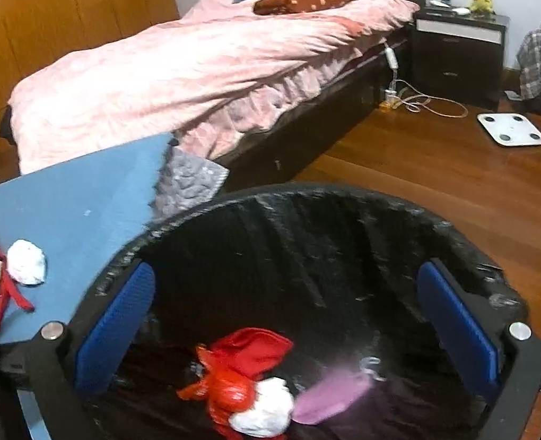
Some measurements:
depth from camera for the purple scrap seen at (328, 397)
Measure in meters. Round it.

about 0.30 m

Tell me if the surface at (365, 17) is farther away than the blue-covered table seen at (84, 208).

yes

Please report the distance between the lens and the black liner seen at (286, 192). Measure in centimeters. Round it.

about 33 cm

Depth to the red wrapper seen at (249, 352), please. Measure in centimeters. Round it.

about 34 cm

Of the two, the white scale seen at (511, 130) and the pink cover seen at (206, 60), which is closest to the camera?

the pink cover

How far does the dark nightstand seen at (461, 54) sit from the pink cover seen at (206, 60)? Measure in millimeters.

about 1239 mm

